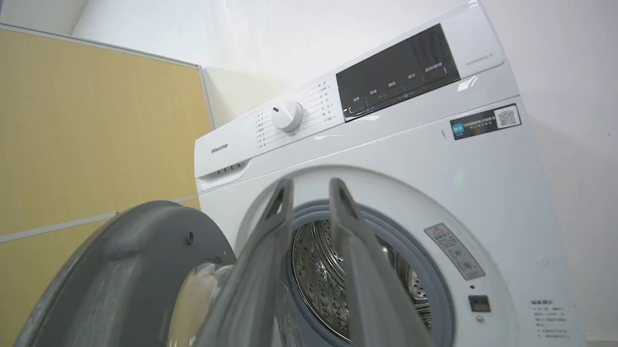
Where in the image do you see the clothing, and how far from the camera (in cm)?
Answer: This photo doesn't show any clothing.
Could a parallel gripper set to 10 centimeters close around the dial? Write 1 for yes and 0 for no.
Answer: 1
